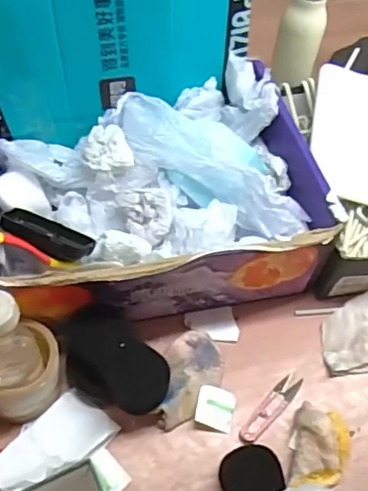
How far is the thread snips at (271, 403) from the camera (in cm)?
62.9
